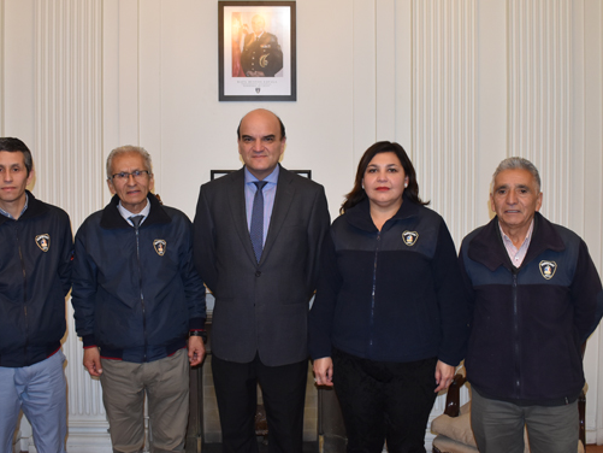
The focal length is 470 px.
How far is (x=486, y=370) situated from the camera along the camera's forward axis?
1891 mm

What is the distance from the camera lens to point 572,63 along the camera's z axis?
3.09 m

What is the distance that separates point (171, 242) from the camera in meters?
2.11

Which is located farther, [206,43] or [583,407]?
[206,43]

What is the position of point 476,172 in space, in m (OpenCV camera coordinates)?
(1.12, -0.35, 3.09)

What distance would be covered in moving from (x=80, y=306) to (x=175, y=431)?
702mm

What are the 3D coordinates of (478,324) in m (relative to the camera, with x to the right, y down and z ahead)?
(0.71, 0.40, 1.94)

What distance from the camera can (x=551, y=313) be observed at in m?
1.83

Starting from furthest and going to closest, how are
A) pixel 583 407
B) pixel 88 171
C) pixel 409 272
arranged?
pixel 88 171, pixel 583 407, pixel 409 272

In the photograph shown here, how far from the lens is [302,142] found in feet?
10.1

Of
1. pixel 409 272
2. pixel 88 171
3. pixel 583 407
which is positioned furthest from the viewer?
pixel 88 171

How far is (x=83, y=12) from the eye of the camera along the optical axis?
2.94 meters

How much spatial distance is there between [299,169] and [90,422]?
2095mm

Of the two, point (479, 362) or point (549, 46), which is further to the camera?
point (549, 46)

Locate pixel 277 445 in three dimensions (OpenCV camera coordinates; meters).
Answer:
(-0.10, 0.93, 2.02)

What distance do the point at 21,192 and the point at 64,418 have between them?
104 centimetres

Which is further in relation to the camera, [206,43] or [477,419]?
[206,43]

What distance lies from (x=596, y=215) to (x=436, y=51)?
1.48 metres

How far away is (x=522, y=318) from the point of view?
1847 millimetres

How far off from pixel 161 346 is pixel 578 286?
1.73m

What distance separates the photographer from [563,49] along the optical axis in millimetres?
3072

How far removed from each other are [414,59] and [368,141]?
1.94ft

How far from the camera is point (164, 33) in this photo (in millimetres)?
3003
